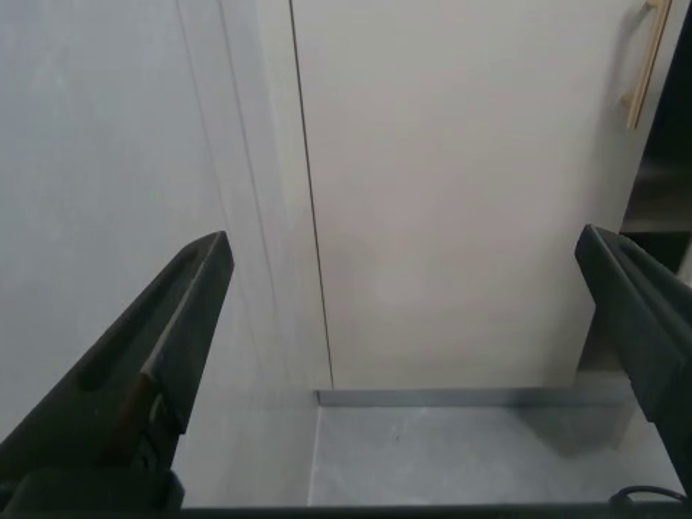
How far is the point at [473, 421] from me, looking through this camera (m)? Answer in a sentence.
=> Looking through the camera, the point at [473, 421] is about 0.798 m away.
which is deeper the point at [479, 169] or the point at [241, 244]
Answer in a sentence.
=> Ranking the point at [479, 169] and the point at [241, 244] by depth, the farther comes out as the point at [479, 169].
what depth is the point at [359, 153] at
Answer in m. Answer in a sentence.
=> The camera is separated from the point at [359, 153] by 0.559 m.
The point at [312, 176] closer than 0.41 m to the lens? Yes or no?
=> No
Tell me how far it is between the point at [479, 169] and the point at [473, 421]. Answer in m. Answer in a sentence.
=> From the point at [479, 169] to the point at [473, 421] it is 0.461 m.
The point at [265, 402] is how far from the camera (m)? Answer in a sentence.
=> The distance from the camera to the point at [265, 402] comes out to 0.522 m.
